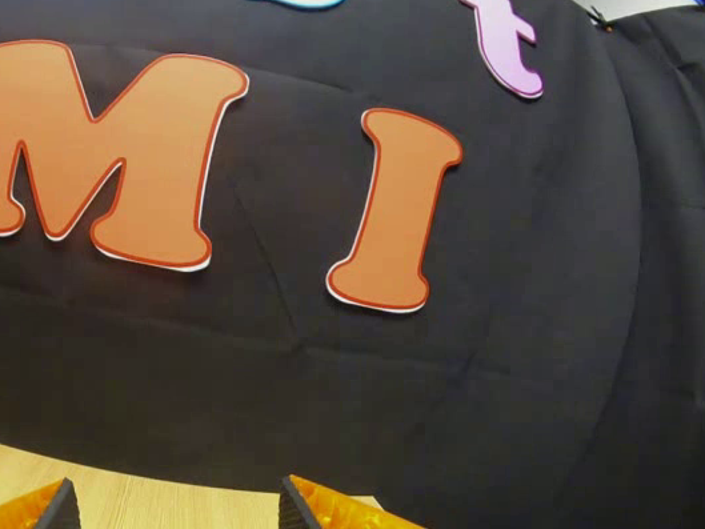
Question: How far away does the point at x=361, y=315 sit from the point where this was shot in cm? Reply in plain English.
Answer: Roughly 54.7 cm.

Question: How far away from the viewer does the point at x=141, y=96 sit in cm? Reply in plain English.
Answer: 43.4 cm or so.

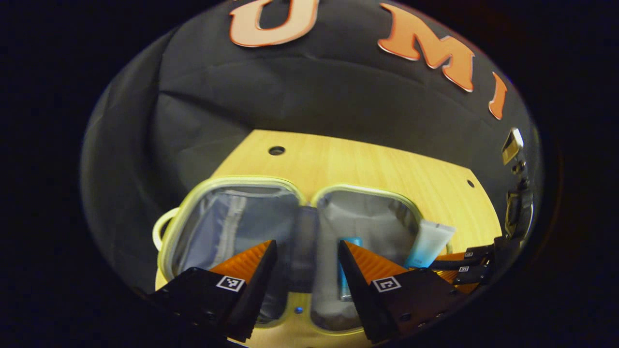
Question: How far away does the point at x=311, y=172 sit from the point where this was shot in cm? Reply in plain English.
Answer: Roughly 41.9 cm.

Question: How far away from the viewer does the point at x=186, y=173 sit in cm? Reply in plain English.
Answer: 58.4 cm or so.

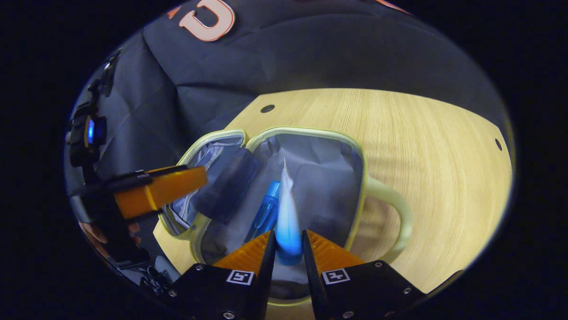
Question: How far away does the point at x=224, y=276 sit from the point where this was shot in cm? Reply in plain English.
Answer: Roughly 5.8 cm.

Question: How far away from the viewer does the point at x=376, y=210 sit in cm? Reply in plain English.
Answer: 20.2 cm or so.

